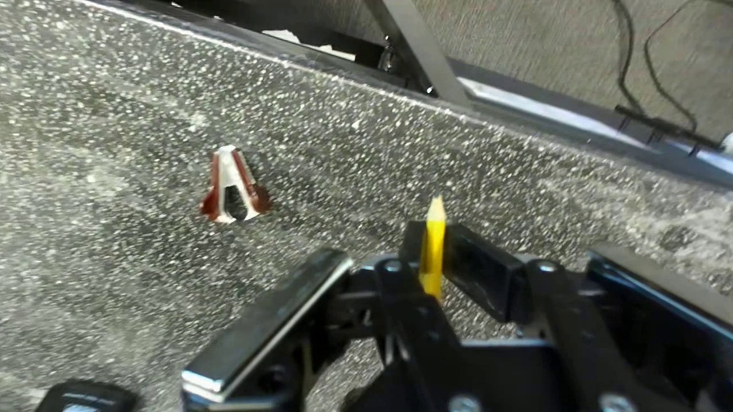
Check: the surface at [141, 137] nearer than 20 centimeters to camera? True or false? false
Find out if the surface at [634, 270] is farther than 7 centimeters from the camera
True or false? true
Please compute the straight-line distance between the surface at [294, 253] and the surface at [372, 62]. about 70.3 centimeters
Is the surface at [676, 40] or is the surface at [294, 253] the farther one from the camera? the surface at [676, 40]
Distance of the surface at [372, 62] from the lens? about 95.7 centimeters
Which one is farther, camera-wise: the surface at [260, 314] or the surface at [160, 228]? the surface at [160, 228]
